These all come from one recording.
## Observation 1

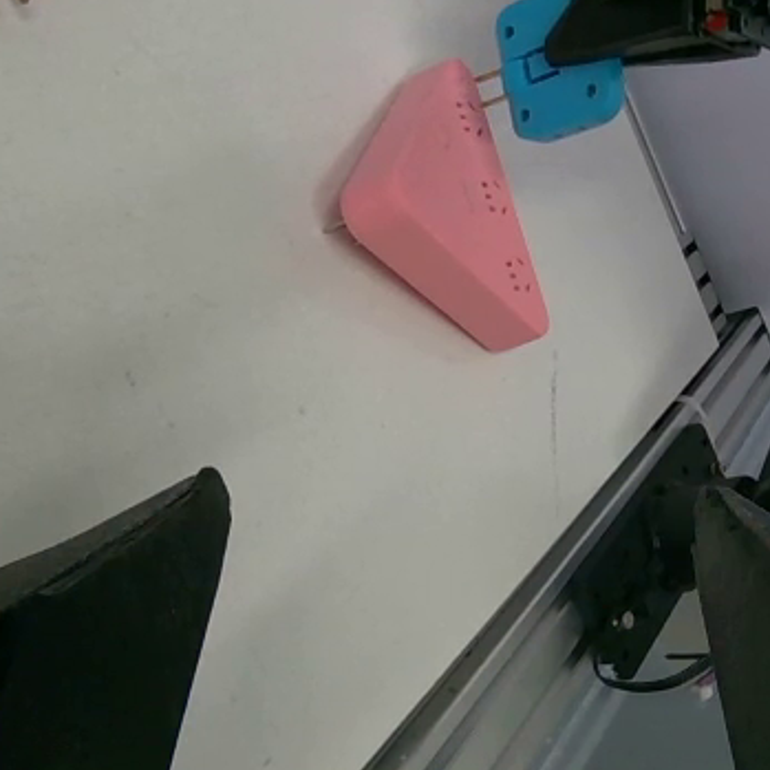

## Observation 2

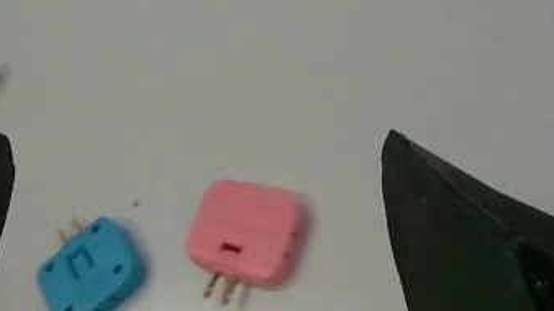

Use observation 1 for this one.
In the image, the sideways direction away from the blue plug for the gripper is left.
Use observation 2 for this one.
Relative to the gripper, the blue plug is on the left.
